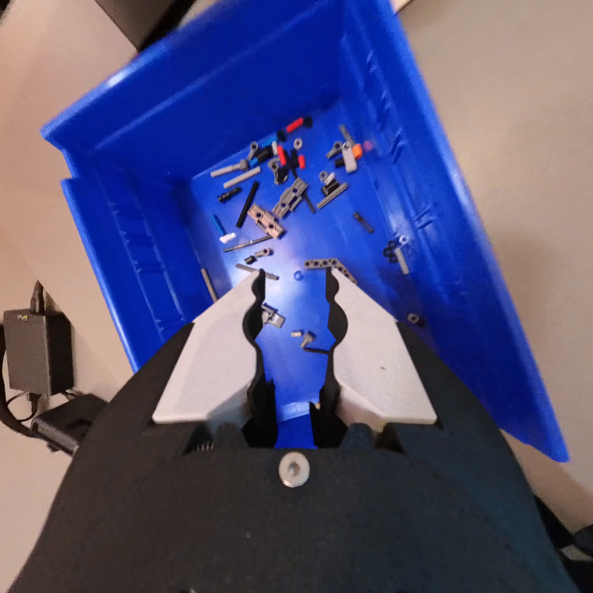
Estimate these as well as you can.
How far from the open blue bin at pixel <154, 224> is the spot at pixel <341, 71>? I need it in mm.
192 millimetres

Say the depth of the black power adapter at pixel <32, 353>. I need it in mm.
299 millimetres

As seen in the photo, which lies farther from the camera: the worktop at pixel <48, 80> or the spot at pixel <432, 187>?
The worktop at pixel <48, 80>

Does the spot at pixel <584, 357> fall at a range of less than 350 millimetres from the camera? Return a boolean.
True

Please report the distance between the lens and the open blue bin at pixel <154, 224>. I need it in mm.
215 millimetres

